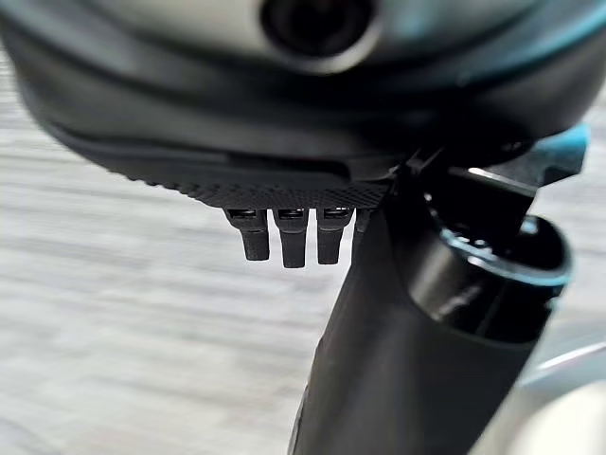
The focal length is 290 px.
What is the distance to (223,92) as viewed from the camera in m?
0.046

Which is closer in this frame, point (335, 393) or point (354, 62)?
point (354, 62)

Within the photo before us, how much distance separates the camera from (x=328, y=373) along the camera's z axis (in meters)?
0.089

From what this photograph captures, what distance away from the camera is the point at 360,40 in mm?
43

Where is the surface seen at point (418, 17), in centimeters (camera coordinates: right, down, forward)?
(1.5, -3.2, 4.1)

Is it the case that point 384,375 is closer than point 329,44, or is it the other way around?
point 329,44

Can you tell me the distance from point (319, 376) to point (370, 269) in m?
0.045

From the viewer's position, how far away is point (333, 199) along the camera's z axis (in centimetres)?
7.8

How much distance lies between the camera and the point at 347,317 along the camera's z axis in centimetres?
8.0

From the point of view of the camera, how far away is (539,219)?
76mm

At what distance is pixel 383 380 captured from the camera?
2.70 inches

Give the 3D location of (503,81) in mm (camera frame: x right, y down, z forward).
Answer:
(31, -26, 48)

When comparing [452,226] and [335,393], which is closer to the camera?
[452,226]

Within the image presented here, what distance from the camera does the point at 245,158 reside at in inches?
2.22

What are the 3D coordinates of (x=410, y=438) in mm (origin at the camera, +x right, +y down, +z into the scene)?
(23, 49, 71)

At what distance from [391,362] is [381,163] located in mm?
45

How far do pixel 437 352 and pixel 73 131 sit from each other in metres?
0.083

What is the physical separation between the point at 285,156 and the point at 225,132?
1.2 cm

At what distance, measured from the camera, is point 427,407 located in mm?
66
